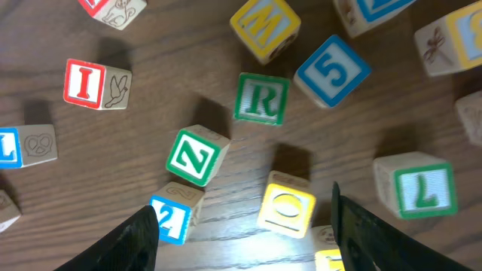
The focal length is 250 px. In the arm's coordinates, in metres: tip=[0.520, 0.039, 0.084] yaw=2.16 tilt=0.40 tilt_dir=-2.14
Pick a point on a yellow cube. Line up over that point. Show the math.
Yellow cube: pixel (288, 202)
Spot straight below the gripper: (258, 174)
Gap right in the image ≈ 0.021 m
Gap up in the image ≈ -0.009 m
Image right, in the arm's axes = (cos(yaw), sin(yaw)) = (cos(2.16), sin(2.16)) = (-0.556, 0.831)
Image up, in the arm's axes = (-sin(yaw), cos(yaw)) = (-0.831, -0.556)
Move = gap right × image right + gap up × image up = 0.021 × (-0.556, 0.831) + (-0.009) × (-0.831, -0.556) = (-0.004, 0.022) m
Target = tip + move = (0.520, 0.039) + (-0.004, 0.022) = (0.516, 0.061) m
Length of the move = √((-0.004)² + 0.022²) = 0.022 m
Lined up to begin with (within 0.02 m)? 0.022 ≥ 0.02, so no
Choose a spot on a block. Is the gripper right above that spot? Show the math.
Block: pixel (334, 71)
Spot straight below the gripper: (258, 174)
Gap right in the image ≈ 0.045 m
Gap up in the image ≈ 0.069 m
Image right, in the arm's axes = (cos(yaw), sin(yaw)) = (cos(2.16), sin(2.16)) = (-0.556, 0.831)
Image up, in the arm's axes = (-sin(yaw), cos(yaw)) = (-0.831, -0.556)
Move = gap right × image right + gap up × image up = 0.045 × (-0.556, 0.831) + 0.069 × (-0.831, -0.556) = (-0.082, -0.001) m
Target = tip + move = (0.520, 0.039) + (-0.082, -0.001) = (0.438, 0.038) m
Length of the move = √((-0.082)² + (-0.001)²) = 0.082 m
Lined up (within 0.02 m)? 0.082 ≥ 0.02, so no
